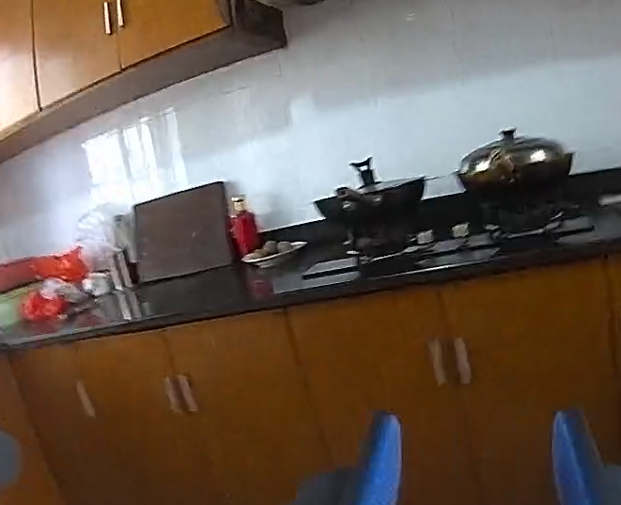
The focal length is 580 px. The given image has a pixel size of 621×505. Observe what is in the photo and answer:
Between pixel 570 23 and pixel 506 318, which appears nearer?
pixel 506 318

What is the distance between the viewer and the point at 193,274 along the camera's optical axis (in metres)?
2.014

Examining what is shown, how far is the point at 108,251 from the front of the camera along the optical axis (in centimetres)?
213.5

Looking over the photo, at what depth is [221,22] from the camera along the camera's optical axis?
1.524m

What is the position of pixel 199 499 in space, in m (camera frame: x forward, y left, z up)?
(1.625, 0.372, -0.725)

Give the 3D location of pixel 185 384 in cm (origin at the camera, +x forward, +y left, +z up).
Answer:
(153.0, 35.3, -34.6)

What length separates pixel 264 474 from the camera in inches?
59.60

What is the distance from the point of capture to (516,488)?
50.58 inches

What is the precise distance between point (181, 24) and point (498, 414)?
4.448ft

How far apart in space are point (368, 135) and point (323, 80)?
241mm

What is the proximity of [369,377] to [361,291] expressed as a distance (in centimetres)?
21.0

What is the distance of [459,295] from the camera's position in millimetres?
1230

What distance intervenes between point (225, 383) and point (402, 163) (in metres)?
0.855

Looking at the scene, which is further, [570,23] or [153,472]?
[153,472]

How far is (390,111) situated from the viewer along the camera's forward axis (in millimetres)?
1769

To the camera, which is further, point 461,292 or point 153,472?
point 153,472

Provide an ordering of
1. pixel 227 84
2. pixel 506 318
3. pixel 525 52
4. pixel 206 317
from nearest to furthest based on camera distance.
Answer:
pixel 506 318, pixel 206 317, pixel 525 52, pixel 227 84

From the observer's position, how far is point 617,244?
109.1cm

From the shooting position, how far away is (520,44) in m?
1.595

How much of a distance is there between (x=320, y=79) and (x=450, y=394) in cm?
108.8

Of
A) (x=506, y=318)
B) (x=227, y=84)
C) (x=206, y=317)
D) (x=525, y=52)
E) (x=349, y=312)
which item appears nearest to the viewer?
(x=506, y=318)

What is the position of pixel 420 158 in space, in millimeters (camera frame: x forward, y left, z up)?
(1760, -335, 293)

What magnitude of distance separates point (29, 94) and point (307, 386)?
1400 millimetres
